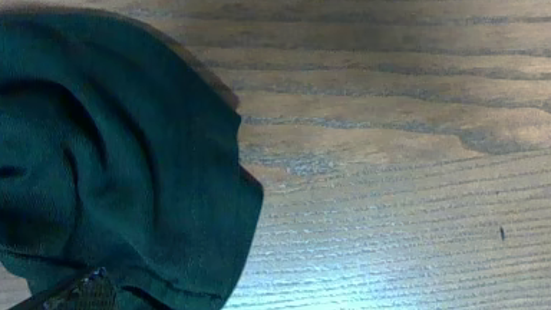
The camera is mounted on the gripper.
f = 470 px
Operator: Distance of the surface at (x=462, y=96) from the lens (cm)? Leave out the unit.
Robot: 20.7
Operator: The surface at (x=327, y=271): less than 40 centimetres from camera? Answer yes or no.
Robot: Yes
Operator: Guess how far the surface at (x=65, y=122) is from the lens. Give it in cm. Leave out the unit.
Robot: 18.7
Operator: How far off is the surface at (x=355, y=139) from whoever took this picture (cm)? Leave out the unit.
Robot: 20.9
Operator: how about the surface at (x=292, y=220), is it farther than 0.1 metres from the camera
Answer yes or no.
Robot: Yes
